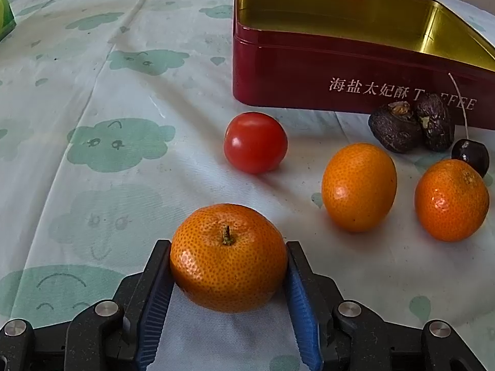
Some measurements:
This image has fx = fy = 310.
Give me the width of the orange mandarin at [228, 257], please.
I'd say 0.040 m.

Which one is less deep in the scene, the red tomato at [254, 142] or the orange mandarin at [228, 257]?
The closer one is the orange mandarin.

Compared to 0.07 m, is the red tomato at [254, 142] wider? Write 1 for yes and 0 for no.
0

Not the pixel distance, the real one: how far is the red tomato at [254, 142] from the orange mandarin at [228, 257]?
Best guess: 0.063 m.

